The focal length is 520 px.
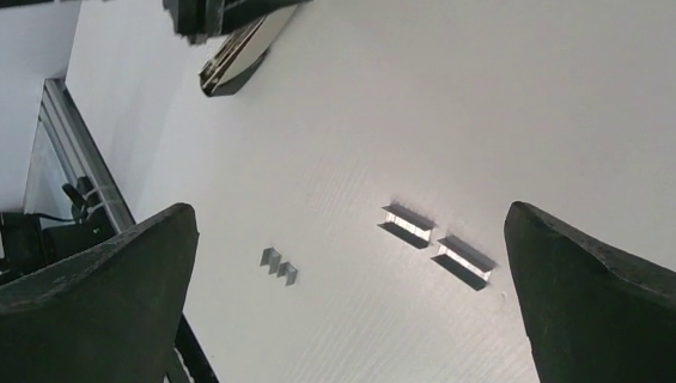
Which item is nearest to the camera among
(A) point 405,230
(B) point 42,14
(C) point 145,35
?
(A) point 405,230

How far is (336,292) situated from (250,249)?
106mm

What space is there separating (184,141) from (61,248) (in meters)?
0.227

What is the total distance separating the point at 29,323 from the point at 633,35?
0.242 metres

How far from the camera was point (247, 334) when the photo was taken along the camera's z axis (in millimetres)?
461

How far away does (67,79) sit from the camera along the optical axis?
73.6cm

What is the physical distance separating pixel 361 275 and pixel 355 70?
13.9cm

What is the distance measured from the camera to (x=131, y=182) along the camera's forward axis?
0.609m

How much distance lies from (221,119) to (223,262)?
13.1 cm

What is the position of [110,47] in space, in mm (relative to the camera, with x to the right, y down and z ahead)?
(-277, -176, 623)

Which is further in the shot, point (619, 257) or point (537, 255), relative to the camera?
point (537, 255)

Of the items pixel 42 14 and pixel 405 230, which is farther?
pixel 42 14

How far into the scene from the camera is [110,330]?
9.9 centimetres

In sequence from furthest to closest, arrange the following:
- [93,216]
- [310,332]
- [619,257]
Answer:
[93,216] > [310,332] > [619,257]

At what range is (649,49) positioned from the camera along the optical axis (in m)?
0.214

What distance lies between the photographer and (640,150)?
222 millimetres

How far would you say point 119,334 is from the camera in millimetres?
103

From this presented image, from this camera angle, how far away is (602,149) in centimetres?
23.3

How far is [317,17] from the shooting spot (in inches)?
14.17

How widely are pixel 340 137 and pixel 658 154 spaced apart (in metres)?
0.196

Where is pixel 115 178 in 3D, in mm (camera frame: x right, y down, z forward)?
(-274, -16, 642)

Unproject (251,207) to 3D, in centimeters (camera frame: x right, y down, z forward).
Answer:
(-7.2, 1.3, 43.8)

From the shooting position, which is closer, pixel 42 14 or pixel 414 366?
pixel 414 366
